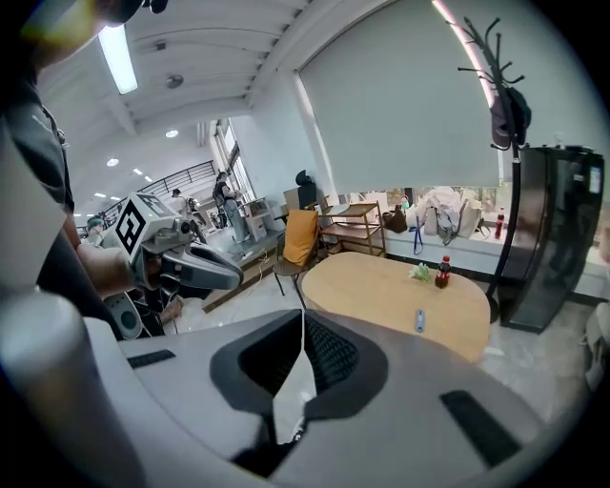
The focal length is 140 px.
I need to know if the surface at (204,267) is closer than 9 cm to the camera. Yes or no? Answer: no
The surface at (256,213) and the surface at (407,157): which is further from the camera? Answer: the surface at (256,213)
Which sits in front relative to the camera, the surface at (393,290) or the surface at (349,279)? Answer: the surface at (393,290)
